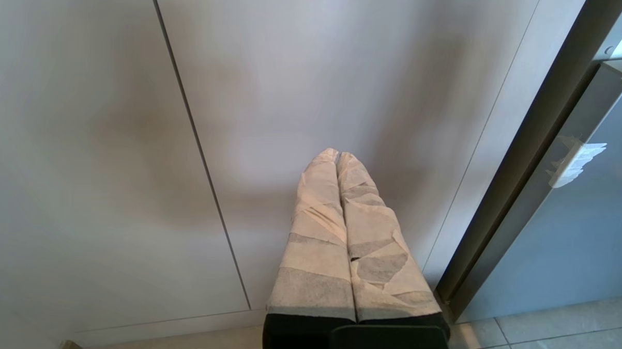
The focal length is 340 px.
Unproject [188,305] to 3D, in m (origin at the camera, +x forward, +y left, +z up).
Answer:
(0.809, 0.301, -0.319)

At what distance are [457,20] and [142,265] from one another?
683 millimetres

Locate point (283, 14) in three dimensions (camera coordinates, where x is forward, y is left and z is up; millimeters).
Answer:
(385, 32, 181)

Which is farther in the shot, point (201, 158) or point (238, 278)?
point (238, 278)

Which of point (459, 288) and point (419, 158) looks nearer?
point (419, 158)

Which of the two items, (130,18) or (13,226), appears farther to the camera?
(13,226)

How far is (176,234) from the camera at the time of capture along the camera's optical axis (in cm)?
61.7

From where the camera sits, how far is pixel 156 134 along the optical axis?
1.518 feet

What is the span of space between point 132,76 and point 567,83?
60.9 cm

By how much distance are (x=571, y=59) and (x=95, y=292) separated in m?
0.957

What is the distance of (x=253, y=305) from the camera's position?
34.04 inches

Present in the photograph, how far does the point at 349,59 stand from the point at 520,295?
2.701 ft

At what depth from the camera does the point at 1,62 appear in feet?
1.201

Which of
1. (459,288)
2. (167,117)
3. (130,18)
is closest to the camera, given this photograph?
(130,18)

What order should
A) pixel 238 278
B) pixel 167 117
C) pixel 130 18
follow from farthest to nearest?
pixel 238 278
pixel 167 117
pixel 130 18

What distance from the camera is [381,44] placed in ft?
1.409

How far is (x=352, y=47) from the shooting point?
0.426m

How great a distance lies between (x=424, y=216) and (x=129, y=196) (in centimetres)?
55.7

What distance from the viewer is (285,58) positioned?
0.420m

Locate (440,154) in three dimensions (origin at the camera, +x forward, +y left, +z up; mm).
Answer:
(588, -221, 34)

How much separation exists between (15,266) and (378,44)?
725 millimetres

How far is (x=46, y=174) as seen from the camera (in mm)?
475

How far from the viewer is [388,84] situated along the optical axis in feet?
1.549
